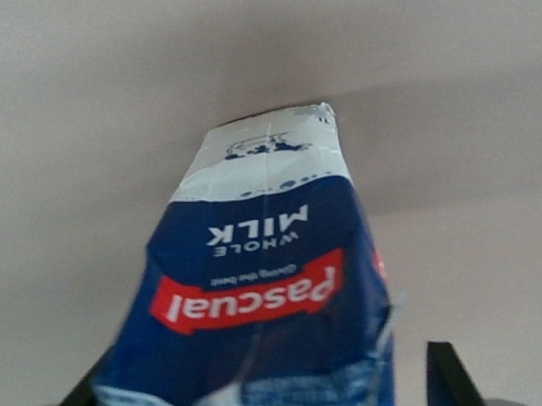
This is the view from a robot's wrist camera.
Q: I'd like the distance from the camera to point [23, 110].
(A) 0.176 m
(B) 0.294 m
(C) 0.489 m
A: (B) 0.294 m
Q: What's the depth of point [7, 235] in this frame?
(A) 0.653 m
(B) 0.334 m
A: (B) 0.334 m
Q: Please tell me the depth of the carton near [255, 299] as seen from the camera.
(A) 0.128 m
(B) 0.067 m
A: (A) 0.128 m
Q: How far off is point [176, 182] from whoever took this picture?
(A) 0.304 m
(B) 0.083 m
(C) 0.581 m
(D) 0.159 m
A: (A) 0.304 m
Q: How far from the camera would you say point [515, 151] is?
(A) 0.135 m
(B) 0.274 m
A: (B) 0.274 m
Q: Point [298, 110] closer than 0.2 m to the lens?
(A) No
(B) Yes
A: (A) No
